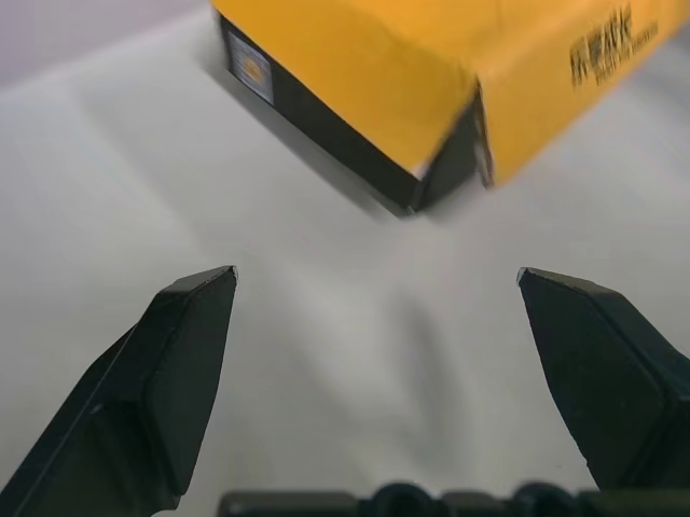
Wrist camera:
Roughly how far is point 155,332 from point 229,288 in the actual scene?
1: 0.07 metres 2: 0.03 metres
2

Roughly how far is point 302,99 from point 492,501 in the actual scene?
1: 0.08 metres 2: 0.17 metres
2

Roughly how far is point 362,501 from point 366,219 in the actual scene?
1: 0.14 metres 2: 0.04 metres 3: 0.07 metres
1

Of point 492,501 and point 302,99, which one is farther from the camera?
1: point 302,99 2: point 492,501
1

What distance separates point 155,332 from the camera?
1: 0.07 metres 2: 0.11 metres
1

